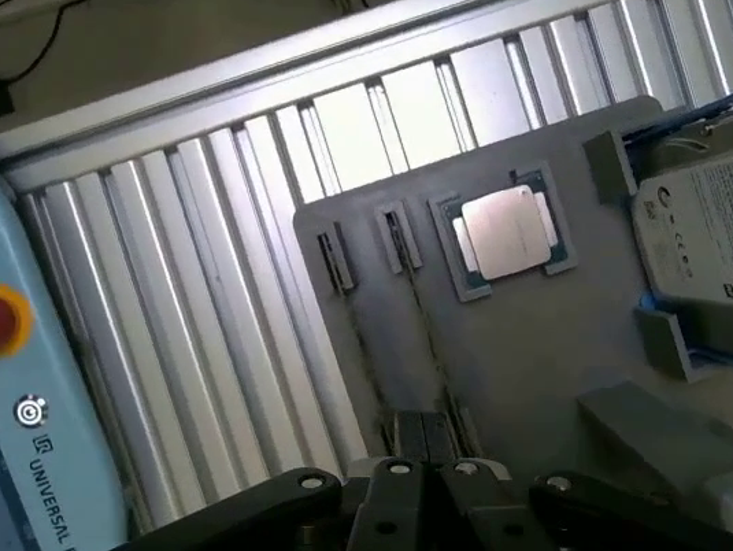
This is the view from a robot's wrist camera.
Where along the depth axis is the ram stick seen at [432, 340], counting from the camera?
a: 189mm b: 291mm
Answer: b
distance camera the spot at [726, 307]
a: 809mm b: 219mm c: 523mm d: 339mm
Answer: b
Give the depth of the CPU seen at [507, 233] relative to the camera.
a: 274mm b: 178mm
Answer: a
In terms of depth, which comes first from the camera: the silver hard drive seen at [730, 236] or the spot at [99, 352]?
a: the silver hard drive seen at [730, 236] b: the spot at [99, 352]
Answer: a
Which one is more in the foreground, the spot at [399, 276] or the spot at [702, 317]?
a: the spot at [702, 317] b: the spot at [399, 276]
Answer: a
What depth does the camera see the spot at [262, 258] at?
a: 489mm b: 307mm c: 193mm d: 779mm
Answer: b
Is the spot at [510, 189] farther from the camera than the spot at [732, 474]?
a: Yes b: No
Answer: a
Any idea how far the spot at [99, 352] is from the spot at [510, 189]?
a: 98mm b: 249mm c: 156mm
Answer: b
